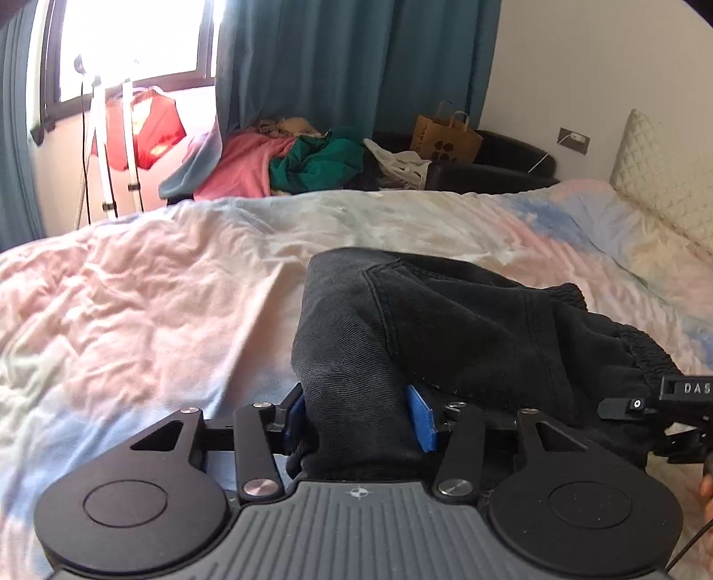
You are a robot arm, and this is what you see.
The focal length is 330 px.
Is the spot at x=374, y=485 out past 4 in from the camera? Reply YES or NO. NO.
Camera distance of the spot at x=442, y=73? About 136.1 cm.
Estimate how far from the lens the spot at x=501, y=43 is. About 126.7 cm.
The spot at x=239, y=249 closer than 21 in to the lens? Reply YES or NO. YES.
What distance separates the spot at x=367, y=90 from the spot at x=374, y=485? About 160.3 cm.
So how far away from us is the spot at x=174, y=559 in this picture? About 3.6 cm.
